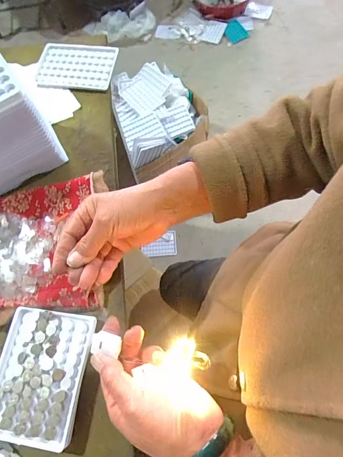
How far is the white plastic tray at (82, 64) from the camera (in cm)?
50.7
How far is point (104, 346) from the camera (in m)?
0.279
